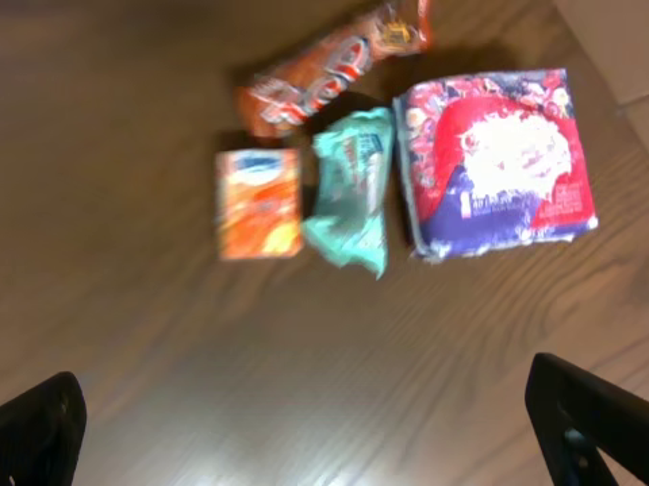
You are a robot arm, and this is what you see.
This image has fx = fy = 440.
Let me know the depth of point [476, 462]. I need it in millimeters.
364 millimeters
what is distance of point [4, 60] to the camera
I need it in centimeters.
28.6 centimeters
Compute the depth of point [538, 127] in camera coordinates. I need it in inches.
12.2 inches
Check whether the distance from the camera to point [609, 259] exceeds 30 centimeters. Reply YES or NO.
YES
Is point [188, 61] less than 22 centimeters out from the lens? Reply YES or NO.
NO
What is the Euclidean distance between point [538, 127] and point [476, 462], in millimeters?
264 millimeters
